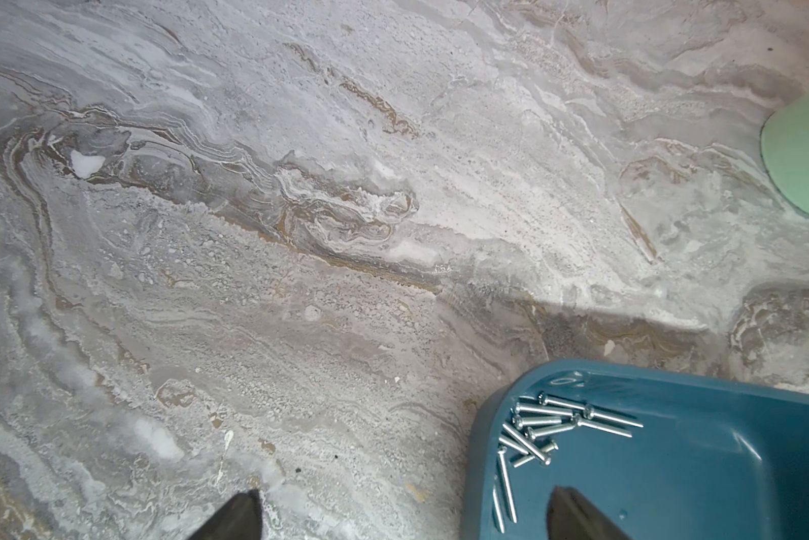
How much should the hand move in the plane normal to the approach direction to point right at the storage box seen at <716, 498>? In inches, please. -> Move 8.4 inches right and 5.0 inches down.
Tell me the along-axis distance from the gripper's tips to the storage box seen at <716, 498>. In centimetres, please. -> Something like 9.1 centimetres.
